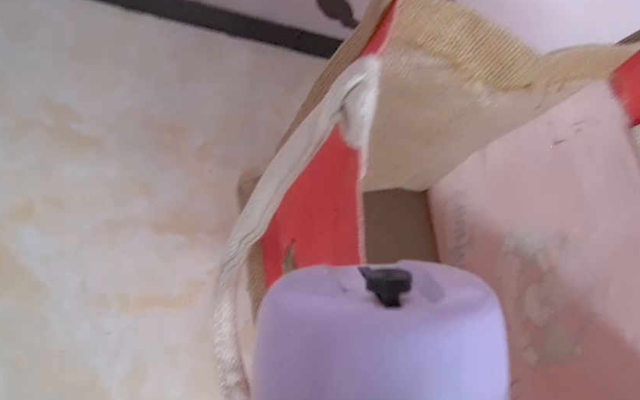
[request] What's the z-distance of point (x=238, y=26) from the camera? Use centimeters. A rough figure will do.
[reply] 48 centimeters
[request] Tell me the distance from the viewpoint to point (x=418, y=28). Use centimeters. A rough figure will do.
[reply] 23 centimeters
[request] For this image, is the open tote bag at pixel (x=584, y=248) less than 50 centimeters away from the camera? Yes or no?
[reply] Yes
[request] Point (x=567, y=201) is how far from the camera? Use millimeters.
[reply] 351 millimeters
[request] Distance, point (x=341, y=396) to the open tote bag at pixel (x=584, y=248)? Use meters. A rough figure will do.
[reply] 0.33 meters
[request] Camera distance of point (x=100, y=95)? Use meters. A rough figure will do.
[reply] 0.40 meters
